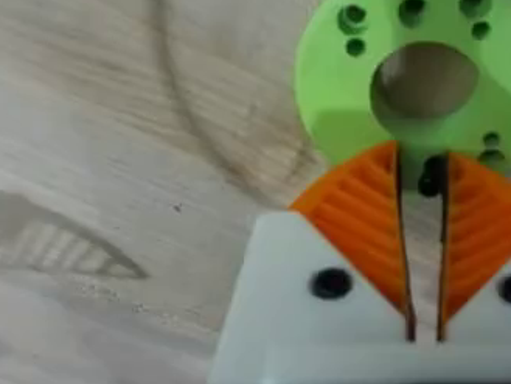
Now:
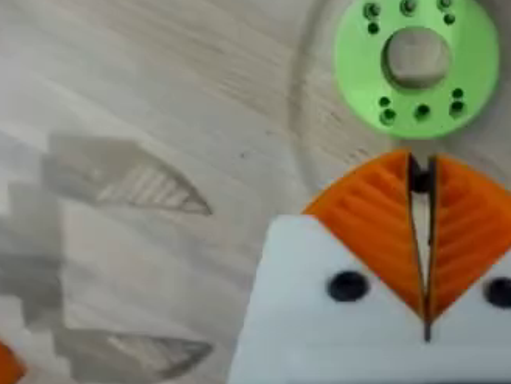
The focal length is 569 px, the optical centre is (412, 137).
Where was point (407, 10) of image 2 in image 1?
[411, 17]
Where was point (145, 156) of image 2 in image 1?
[38, 211]
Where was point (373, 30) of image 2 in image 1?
[356, 49]
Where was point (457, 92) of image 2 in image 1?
[491, 135]
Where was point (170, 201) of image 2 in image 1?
[86, 264]
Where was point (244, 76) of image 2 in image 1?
[163, 105]
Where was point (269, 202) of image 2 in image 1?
[223, 264]
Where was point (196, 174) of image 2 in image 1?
[116, 233]
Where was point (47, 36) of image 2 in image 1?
out of view
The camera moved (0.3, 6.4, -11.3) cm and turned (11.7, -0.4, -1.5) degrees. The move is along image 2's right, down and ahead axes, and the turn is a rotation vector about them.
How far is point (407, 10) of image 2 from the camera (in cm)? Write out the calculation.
In image 1: (411, 17)
Lens distortion: small
Corrected for the turn = (411, 17) rotated by (-11.7, 0.4, 1.5) degrees = (417, 135)
Shift in y = 135 - 10 = 125 px
Pixels from centre = 135 - 137 = -2 px
Depth = (focal length * move down - pixels from centre * move ahead) / shift = (569 * 6.4 - (-2) * (-11.3)) / 125 = (3641.6 - 22.6) / 125 = 3619 / 125 = 29.0 cm
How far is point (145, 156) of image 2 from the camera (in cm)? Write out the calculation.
In image 1: (38, 211)
Lens distortion: small
Corrected for the turn = (38, 211) rotated by (-11.7, 0.4, 1.5) degrees = (23, 323)
Shift in y = 323 - 156 = 167 px
Pixels from centre = 323 - 137 = 186 px
Depth = (focal length * move down - pixels from centre * move ahead) / shift = (569 * 6.4 - 186 * (-11.3)) / 167 = (3641.6 - (-2101.8)) / 167 = 5743.4 / 167 = 34.4 cm
